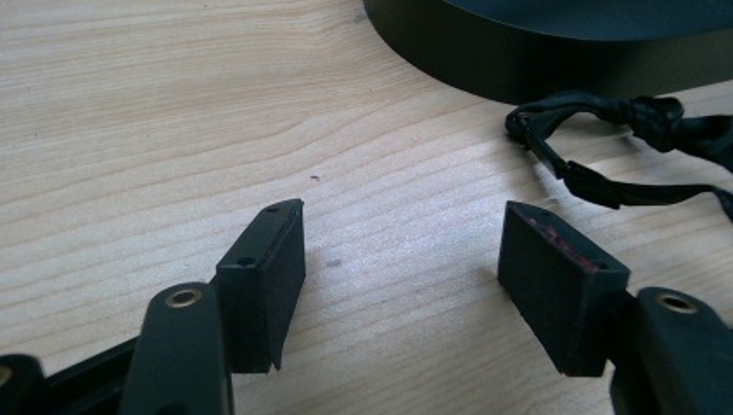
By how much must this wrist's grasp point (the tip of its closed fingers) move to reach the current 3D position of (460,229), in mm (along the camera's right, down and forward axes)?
(19, -1, 1)

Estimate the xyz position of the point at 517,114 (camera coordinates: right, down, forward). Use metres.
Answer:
(0.050, -0.031, 0.124)

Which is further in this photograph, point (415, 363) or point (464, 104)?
point (464, 104)

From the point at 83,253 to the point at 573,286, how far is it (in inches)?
4.99

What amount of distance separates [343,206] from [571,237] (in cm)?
6.6

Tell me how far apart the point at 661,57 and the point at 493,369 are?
0.115 m

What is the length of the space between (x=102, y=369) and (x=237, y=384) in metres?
0.038

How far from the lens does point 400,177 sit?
0.407ft

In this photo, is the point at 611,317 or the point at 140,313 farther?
the point at 140,313

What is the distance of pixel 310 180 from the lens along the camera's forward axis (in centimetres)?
12.3

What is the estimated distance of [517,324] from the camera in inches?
3.97

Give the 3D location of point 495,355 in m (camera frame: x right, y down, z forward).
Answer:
(0.033, 0.038, 0.097)

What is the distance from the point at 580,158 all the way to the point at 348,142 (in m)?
0.080

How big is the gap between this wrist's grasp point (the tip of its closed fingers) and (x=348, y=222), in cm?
1.6

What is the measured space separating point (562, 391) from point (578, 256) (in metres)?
0.046

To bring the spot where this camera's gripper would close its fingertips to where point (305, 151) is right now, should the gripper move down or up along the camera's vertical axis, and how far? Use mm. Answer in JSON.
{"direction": "up", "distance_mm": 27}

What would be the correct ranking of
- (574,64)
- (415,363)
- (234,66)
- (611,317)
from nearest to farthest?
1. (611,317)
2. (415,363)
3. (574,64)
4. (234,66)

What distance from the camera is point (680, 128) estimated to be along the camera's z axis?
0.112 meters

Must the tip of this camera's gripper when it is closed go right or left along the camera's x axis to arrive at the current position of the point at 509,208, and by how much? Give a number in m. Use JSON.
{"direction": "right", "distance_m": 0.024}

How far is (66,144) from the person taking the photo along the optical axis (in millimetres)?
128

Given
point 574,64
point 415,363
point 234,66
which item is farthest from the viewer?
point 234,66

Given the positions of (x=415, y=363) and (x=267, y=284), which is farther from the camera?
(x=415, y=363)

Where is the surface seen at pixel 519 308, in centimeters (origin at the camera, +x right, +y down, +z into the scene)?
(3.7, 2.4, 9.1)

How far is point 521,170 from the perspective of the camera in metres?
0.126

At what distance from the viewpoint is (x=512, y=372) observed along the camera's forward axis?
0.095 metres

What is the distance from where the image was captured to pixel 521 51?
0.398 feet

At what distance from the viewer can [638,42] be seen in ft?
0.376
